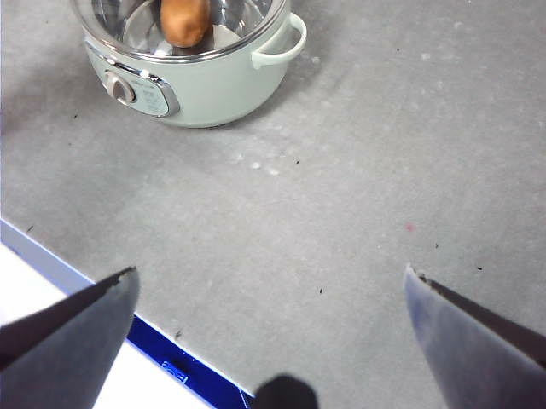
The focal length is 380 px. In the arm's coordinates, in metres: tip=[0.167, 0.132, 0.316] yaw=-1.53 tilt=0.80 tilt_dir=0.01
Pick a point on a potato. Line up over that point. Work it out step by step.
Potato: pixel (185, 22)
Going straight down, the gripper lands at: (267, 346)
Error right in the image ≈ -0.103 m
Error up in the image ≈ 0.339 m
Image right, in the arm's axes = (cos(yaw), sin(yaw)) = (cos(-1.53), sin(-1.53)) = (0.041, -0.999)
Image up, in the arm's axes = (-sin(yaw), cos(yaw)) = (0.999, 0.041)
Move = error right × image right + error up × image up = -0.103 × (0.041, -0.999) + 0.339 × (0.999, 0.041) = (0.334, 0.117) m
Target = tip + move = (0.167, 0.132) + (0.334, 0.117) = (0.501, 0.249) m
Length of the move = √(0.334² + 0.117²) = 0.354 m
Already lined up (within 0.02 m)? 0.354 ≥ 0.02, so no
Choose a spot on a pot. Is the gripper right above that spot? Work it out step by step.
Pot: pixel (214, 86)
Going straight down, the gripper lands at: (267, 346)
Error right in the image ≈ -0.065 m
Error up in the image ≈ 0.260 m
Image right, in the arm's axes = (cos(yaw), sin(yaw)) = (cos(-1.53), sin(-1.53)) = (0.041, -0.999)
Image up, in the arm's axes = (-sin(yaw), cos(yaw)) = (0.999, 0.041)
Move = error right × image right + error up × image up = -0.065 × (0.041, -0.999) + 0.260 × (0.999, 0.041) = (0.257, 0.076) m
Target = tip + move = (0.167, 0.132) + (0.257, 0.076) = (0.424, 0.208) m
Length of the move = √(0.257² + 0.076²) = 0.268 m
Lined up (within 0.02 m)? 0.268 ≥ 0.02, so no
